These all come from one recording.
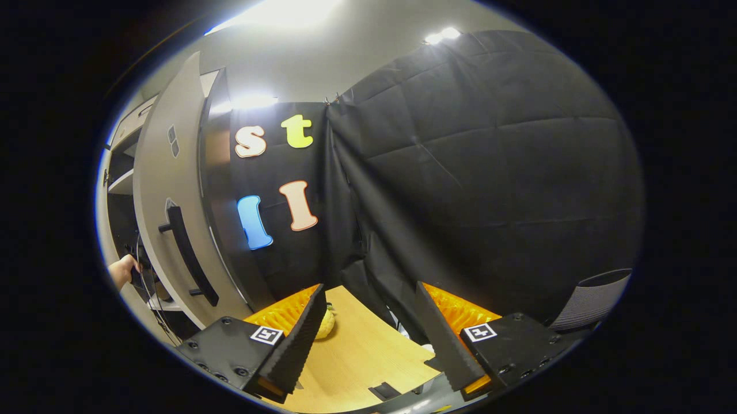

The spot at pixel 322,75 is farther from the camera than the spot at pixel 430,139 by 453 mm.
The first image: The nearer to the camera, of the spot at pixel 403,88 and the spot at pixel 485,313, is the spot at pixel 485,313.
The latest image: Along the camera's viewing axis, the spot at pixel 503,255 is 495 mm out.
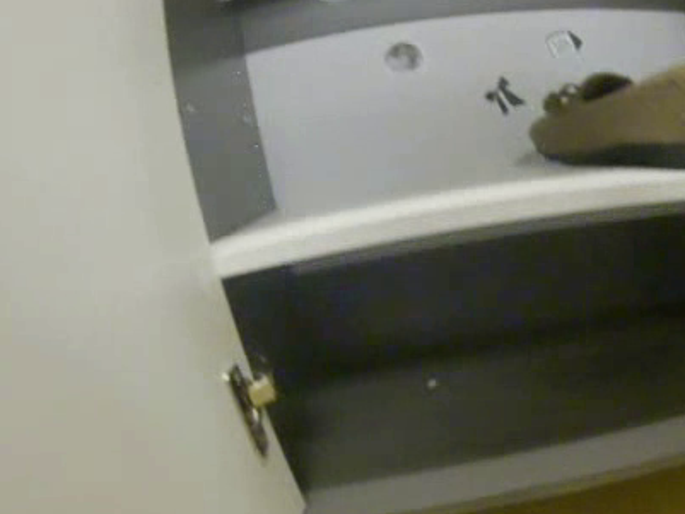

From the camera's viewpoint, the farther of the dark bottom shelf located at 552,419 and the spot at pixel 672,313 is the spot at pixel 672,313.
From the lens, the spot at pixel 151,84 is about 280 mm away.
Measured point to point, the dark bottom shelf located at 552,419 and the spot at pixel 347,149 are 360 mm apart.
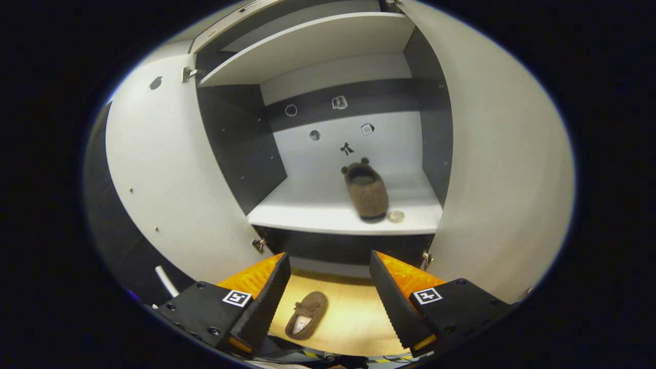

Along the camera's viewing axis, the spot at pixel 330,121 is 467 mm out.
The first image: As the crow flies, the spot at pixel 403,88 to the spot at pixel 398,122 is 198 mm.
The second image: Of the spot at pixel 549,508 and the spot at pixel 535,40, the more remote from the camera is the spot at pixel 535,40.
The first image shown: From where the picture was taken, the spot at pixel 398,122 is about 693 mm away.
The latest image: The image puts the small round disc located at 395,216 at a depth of 295 mm.
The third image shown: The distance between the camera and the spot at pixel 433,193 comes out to 329 mm.
